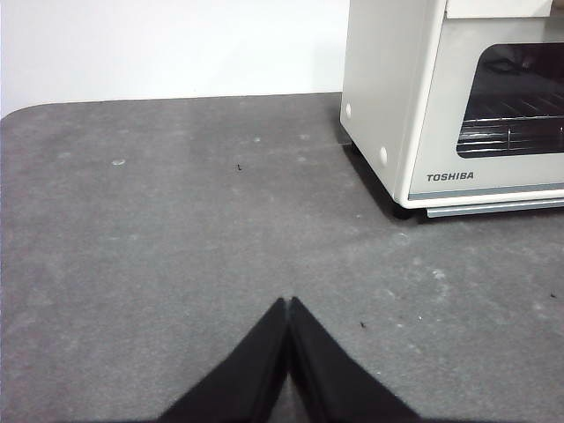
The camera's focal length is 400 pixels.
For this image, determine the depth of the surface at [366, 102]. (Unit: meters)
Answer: I'd say 0.41 metres.
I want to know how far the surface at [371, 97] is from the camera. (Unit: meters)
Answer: It's about 0.39 metres away.
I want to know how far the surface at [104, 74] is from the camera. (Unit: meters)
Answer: 0.64 metres, roughly.
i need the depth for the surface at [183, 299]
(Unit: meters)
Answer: It's 0.29 metres away.
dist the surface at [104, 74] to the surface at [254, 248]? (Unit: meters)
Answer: Around 0.47 metres.
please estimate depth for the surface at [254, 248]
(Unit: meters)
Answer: The surface at [254, 248] sits about 0.34 metres away.
